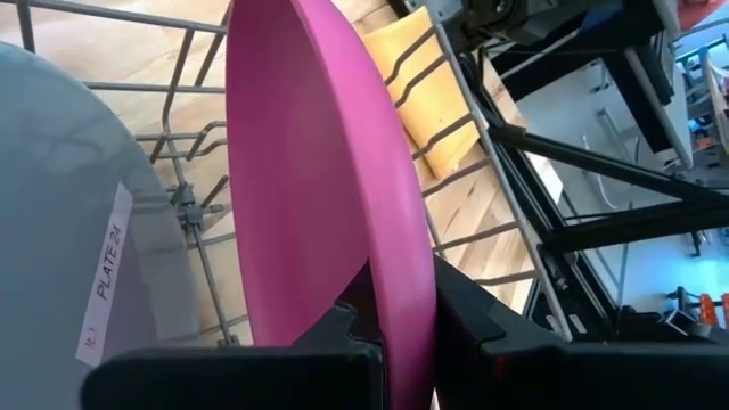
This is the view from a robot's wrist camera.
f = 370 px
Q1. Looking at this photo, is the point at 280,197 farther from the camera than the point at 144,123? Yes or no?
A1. no

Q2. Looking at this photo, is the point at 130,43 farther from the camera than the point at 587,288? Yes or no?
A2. no

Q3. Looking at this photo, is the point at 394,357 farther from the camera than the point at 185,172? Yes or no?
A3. no

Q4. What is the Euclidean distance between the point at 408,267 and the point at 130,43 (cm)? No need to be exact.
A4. Straight line: 32cm.

